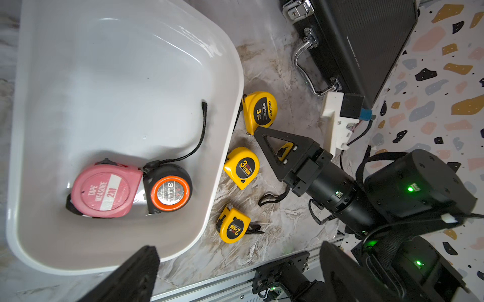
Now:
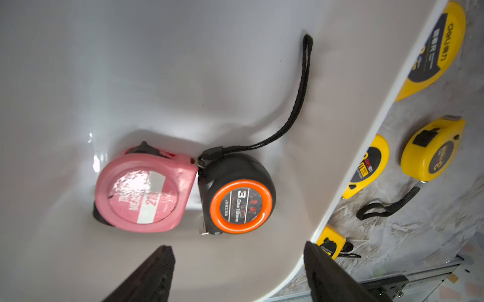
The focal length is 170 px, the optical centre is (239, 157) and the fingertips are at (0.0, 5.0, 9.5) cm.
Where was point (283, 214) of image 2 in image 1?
[199, 198]
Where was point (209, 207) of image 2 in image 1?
[150, 195]
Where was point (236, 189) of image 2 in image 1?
[166, 182]
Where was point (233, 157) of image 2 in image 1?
[166, 165]
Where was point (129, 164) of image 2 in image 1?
[96, 171]
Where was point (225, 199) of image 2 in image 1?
[160, 189]
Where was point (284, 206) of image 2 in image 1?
[199, 193]
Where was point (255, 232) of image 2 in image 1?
[181, 210]
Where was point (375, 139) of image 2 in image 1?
[247, 153]
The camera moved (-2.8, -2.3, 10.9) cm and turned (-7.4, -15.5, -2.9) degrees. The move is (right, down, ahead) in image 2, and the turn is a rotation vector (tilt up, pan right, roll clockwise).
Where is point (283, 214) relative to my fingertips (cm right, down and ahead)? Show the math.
In image 1: (199, 198)
Lens distortion: small
Without the rotation = (199, 198) rotated by (7.4, 15.5, 2.9) degrees = (245, 174)
Parallax in y = 174 - 214 = -40 px
Pixels from centre = 174 - 157 = 17 px
Depth = (focal length * move down - pixels from centre * move ahead) / parallax = (170 * (-2.3) - 17 * 10.9) / (-40) = (-391 - 185.3) / (-40) = -576.3 / (-40) = 14.4 cm
Right of the camera ≈ 3.7 cm
Down from the camera ≈ 4.6 cm
From the fingertips = (right, down, depth) - fingertips = (3.7, 4.6, 14.4) - (0.0, 5.0, 9.5) = (3.7, -0.4, 4.9) cm
Between the fingers? no
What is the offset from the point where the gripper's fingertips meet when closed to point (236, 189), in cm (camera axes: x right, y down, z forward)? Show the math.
In image 1: (166, 182)
Lens distortion: small
Without the rotation = (166, 182) rotated by (7.4, 15.5, 2.9) degrees = (216, 156)
Parallax in y = 156 - 189 = -33 px
Pixels from centre = 156 - 157 = -1 px
Depth = (focal length * move down - pixels from centre * move ahead) / parallax = (170 * (-2.3) - (-1) * 10.9) / (-33) = (-391 - (-10.9)) / (-33) = -380.1 / (-33) = 11.5 cm
Right of the camera = (x - centre x) * depth / focal length = (236 - 239) * 11.5 / 170 = -0.2 cm
Down from the camera = (y - centre y) * depth / focal length = (189 - 157) * 11.5 / 170 = 2.2 cm
From the fingertips = (right, down, depth) - fingertips = (-0.2, 2.2, 11.5) - (0.0, 5.0, 9.5) = (-0.2, -2.8, 2.0) cm
Between the fingers? no
